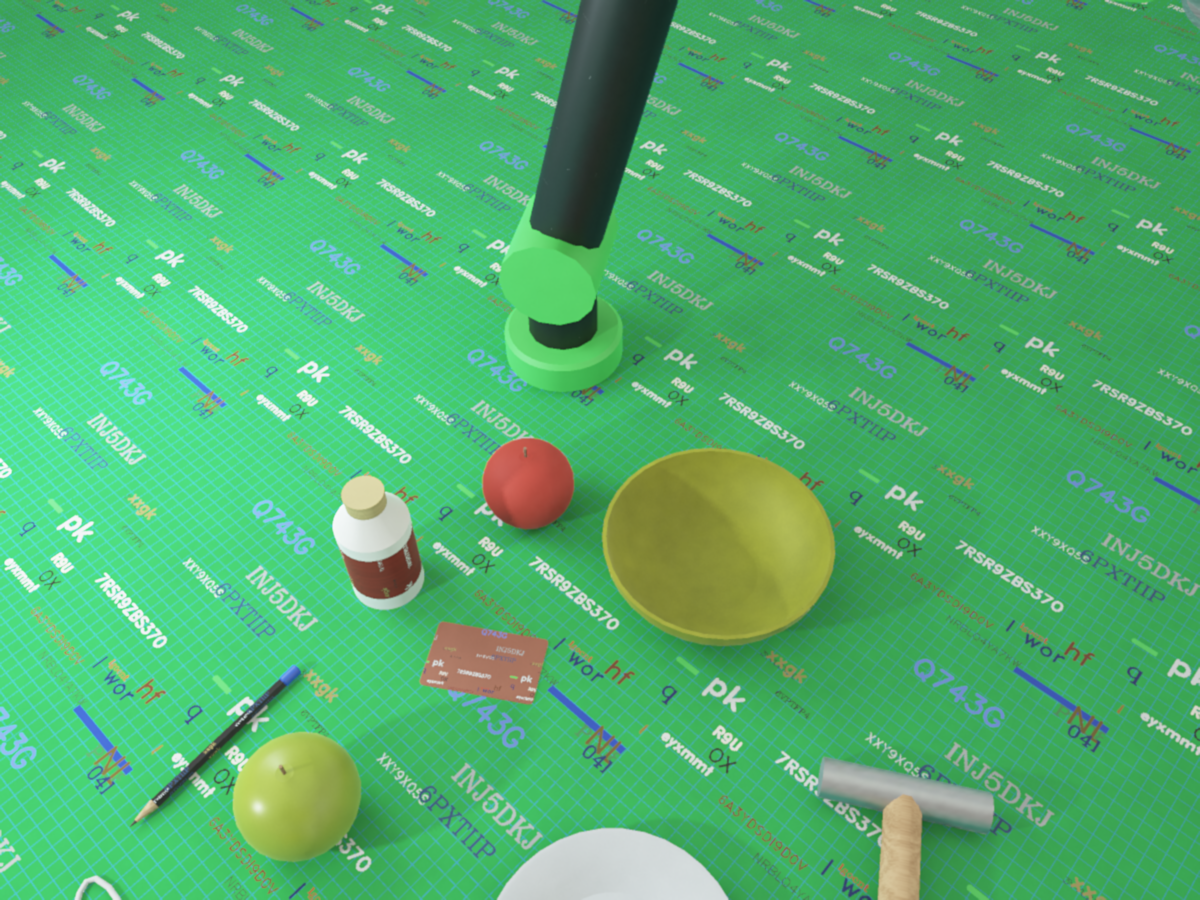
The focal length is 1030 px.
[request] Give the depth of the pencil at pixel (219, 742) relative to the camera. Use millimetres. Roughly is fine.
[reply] The pencil at pixel (219, 742) has a depth from the camera of 723 mm.
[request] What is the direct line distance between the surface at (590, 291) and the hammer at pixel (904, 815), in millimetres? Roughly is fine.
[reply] The surface at (590, 291) and the hammer at pixel (904, 815) sit about 460 mm from each other.
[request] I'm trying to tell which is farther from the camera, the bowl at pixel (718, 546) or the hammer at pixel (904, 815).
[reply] In this photo, of the bowl at pixel (718, 546) and the hammer at pixel (904, 815), the more distant one is the bowl.
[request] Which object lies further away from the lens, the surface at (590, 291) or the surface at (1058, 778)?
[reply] From the camera's viewpoint, the farther of the surface at (590, 291) and the surface at (1058, 778) is the surface at (590, 291).
